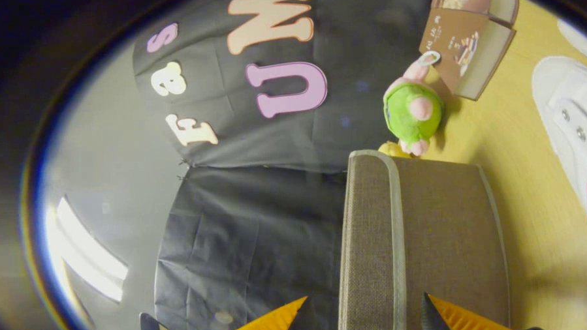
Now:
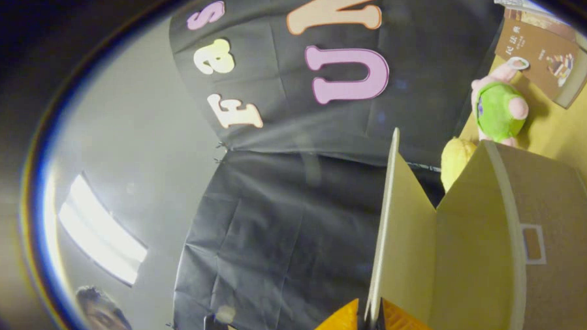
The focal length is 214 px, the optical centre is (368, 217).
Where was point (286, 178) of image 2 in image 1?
[242, 191]
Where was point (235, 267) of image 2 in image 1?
[203, 278]
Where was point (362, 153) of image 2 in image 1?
[310, 162]
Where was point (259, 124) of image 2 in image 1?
[214, 140]
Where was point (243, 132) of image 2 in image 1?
[201, 148]
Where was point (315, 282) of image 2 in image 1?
[274, 288]
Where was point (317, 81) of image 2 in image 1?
[260, 97]
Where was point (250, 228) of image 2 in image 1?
[213, 241]
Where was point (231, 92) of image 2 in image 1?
[186, 112]
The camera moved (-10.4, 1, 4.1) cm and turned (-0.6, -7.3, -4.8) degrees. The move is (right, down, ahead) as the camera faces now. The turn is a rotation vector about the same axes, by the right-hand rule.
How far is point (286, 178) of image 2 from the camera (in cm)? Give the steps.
Same point in image 1: (242, 191)
Lens distortion: too large to triangulate
Depth by eye ≈ 102.6 cm
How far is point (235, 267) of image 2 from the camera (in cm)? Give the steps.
Same point in image 1: (203, 278)
Lens distortion: too large to triangulate
Depth by eye ≈ 80.6 cm
